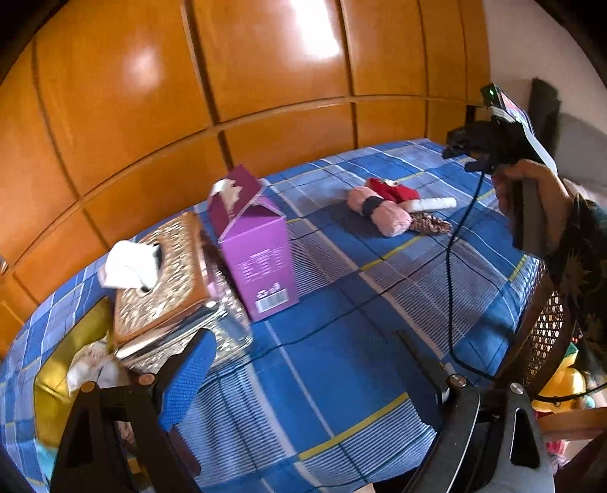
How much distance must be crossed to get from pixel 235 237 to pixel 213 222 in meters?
0.04

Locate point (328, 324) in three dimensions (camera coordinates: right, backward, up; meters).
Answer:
(0.029, -0.246, -0.064)

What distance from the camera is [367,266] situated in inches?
11.85

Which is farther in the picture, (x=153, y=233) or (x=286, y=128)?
(x=286, y=128)

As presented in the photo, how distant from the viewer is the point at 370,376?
0.20 metres

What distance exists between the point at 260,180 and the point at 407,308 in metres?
0.46

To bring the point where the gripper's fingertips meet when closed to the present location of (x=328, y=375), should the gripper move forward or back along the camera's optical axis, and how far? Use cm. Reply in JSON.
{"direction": "forward", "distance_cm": 7.4}

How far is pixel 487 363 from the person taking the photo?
0.17m

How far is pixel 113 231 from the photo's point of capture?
44.1 centimetres

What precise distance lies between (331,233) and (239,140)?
0.34 meters

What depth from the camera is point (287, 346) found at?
0.759 ft

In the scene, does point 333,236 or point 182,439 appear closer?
point 182,439

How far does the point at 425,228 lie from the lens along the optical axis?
0.32 m

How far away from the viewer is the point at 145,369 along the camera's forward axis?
164 millimetres

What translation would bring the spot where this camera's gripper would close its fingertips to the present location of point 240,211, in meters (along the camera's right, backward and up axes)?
(-0.048, -0.046, 0.077)

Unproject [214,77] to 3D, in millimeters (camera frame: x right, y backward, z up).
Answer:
(-190, -361, 412)

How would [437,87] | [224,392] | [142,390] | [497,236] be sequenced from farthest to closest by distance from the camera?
[437,87] > [497,236] > [224,392] > [142,390]

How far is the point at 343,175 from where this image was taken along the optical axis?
50.2 centimetres

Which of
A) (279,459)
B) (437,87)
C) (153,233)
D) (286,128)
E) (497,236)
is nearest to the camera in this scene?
(279,459)

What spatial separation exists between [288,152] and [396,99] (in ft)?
1.45

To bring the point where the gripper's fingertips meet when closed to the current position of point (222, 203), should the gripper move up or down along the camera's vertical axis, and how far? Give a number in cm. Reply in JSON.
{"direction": "up", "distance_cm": 9.1}

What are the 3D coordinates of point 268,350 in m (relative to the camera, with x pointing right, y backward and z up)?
(-0.034, -0.229, -0.089)

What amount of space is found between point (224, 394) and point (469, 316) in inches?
11.24

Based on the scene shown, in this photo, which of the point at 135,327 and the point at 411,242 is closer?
the point at 135,327

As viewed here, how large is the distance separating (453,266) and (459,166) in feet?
1.44

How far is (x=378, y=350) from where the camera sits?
0.21 meters

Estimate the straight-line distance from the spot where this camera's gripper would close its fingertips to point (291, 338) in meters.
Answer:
0.12
